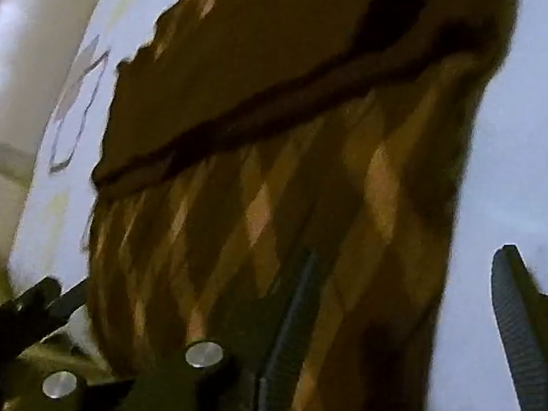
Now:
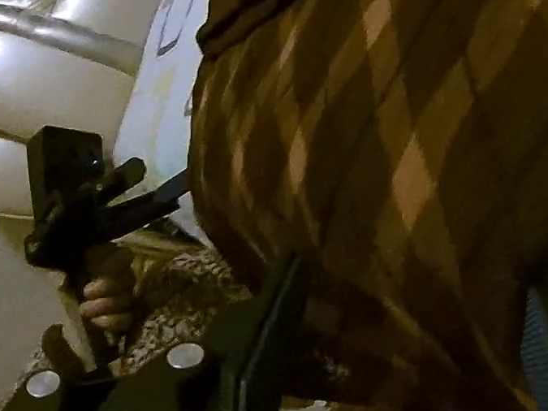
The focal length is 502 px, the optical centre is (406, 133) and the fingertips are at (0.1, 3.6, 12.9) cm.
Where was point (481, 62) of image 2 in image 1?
[346, 283]
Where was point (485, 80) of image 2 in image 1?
[351, 300]
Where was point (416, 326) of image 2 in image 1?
out of view
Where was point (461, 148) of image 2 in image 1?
[334, 357]
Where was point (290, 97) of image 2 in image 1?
[185, 274]
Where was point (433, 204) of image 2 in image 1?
[314, 397]
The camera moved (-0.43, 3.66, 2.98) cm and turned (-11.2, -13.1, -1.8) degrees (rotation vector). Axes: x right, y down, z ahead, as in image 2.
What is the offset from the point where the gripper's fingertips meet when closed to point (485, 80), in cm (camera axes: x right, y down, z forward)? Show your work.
Match in image 1: (351, 300)
Lens distortion: too large to triangulate
Depth by eye ≈ 12.9 cm
Right of the camera = (x − centre x) × depth ÷ focal length = (485 − 406) × 12.9 ÷ 502 = 2.0 cm
Down from the camera = (y − centre y) × depth ÷ focal length = (80 − 133) × 12.9 ÷ 502 = -1.4 cm
Offset = (right, down, depth) − fingertips = (2.0, -1.4, 12.9) − (0.1, 3.6, 12.9) = (1.9, -5.0, 0.0) cm
Between the fingers? no
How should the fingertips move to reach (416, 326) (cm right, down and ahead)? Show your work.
Match in image 1: out of view, so can't triangulate
Depth by eye ≈ 14.7 cm
Right of the camera ≈ 0.3 cm
Down from the camera ≈ 6.0 cm
Offset = (right, down, depth) − fingertips = (0.3, 6.0, 14.7) − (0.1, 3.6, 12.9) = (0.2, 2.4, 1.8) cm
Between the fingers? no
